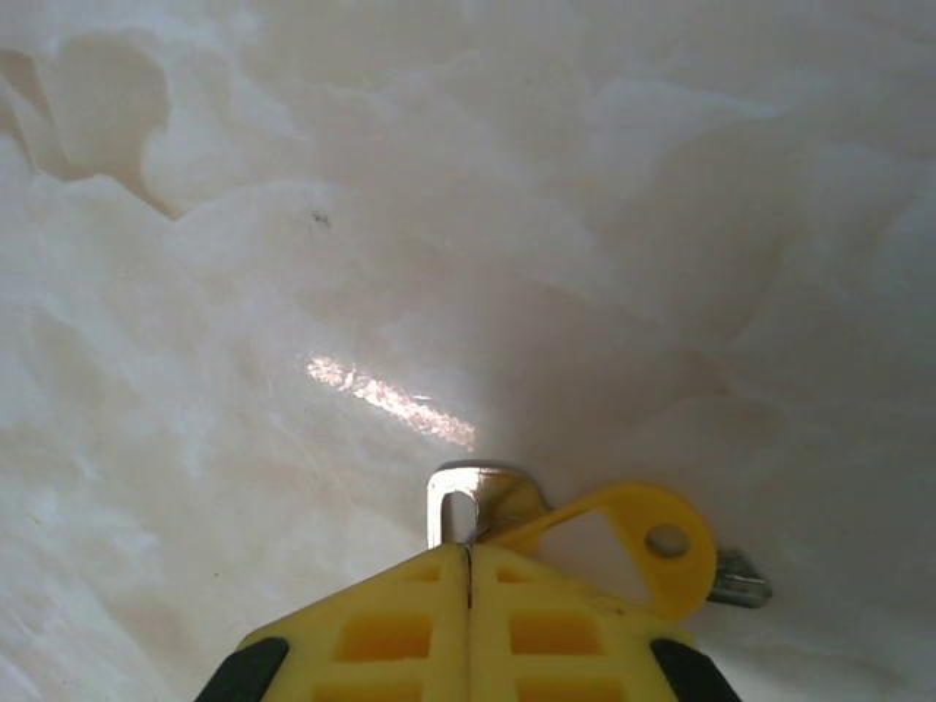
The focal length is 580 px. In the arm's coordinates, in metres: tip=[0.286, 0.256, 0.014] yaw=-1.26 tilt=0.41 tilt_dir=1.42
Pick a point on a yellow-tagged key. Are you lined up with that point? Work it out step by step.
Yellow-tagged key: at (476, 490)
Where the gripper would land: (484, 554)
Error right in the picture ≈ -0.001 m
Error up in the picture ≈ 0.013 m
Picture right, in the arm's axes = (cos(yaw), sin(yaw)) = (cos(-1.26), sin(-1.26)) = (0.306, -0.952)
Picture up, in the arm's axes = (-sin(yaw), cos(yaw)) = (0.952, 0.306)
Move = error right × picture right + error up × picture up = -0.001 × (0.306, -0.952) + 0.013 × (0.952, 0.306) = (0.012, 0.005) m
Target = tip + move = (0.286, 0.256) + (0.012, 0.005) = (0.298, 0.261) m
Length of the move = √(0.012² + 0.005²) = 0.013 m
Lined up (within 0.02 m)? 0.013 < 0.02, so yes
